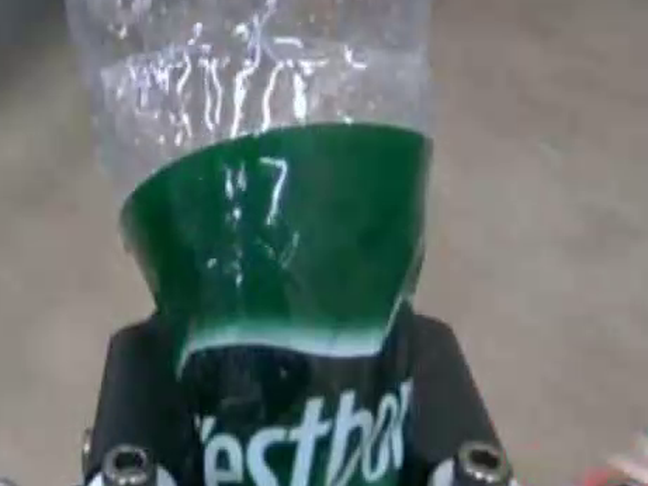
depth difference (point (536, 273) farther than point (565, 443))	139 millimeters.
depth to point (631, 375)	672 millimeters.
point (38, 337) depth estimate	673 millimeters.
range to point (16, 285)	722 millimeters.
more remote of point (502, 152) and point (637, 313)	Point (502, 152).
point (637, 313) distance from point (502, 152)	238 millimeters.
